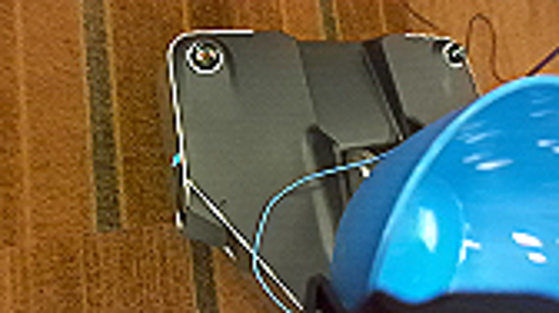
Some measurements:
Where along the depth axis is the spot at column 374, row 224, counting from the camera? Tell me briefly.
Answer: Around 15.9 centimeters.
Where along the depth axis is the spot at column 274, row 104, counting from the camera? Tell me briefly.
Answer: Around 49.0 centimeters.
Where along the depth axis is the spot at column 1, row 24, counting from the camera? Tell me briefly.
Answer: Around 64.0 centimeters.
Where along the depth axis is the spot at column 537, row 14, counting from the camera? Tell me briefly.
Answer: Around 131.0 centimeters.
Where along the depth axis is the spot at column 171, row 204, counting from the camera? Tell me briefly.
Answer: Around 69.9 centimeters.
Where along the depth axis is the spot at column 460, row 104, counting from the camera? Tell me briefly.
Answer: Around 63.4 centimeters.
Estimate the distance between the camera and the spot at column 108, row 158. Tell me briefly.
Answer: Roughly 66.9 centimeters.
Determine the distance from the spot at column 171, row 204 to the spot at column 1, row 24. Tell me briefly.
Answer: The distance is about 52.2 centimeters.
